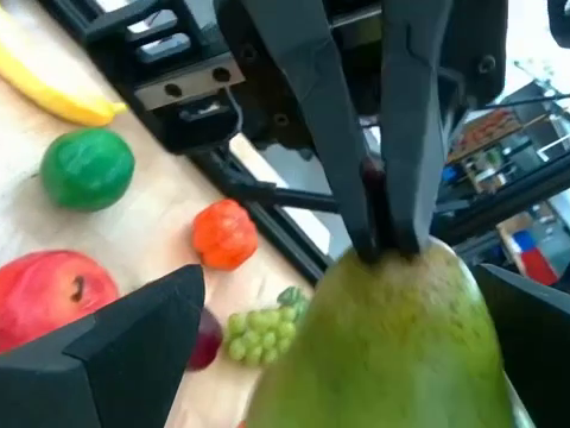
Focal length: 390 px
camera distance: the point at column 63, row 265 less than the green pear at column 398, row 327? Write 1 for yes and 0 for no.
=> 0
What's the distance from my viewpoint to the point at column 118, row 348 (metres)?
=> 0.068
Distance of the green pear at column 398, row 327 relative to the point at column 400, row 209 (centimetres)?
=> 2.3
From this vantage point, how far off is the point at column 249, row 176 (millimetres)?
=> 581
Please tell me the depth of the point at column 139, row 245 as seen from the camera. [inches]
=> 15.1
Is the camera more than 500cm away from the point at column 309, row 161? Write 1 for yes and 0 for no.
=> 0
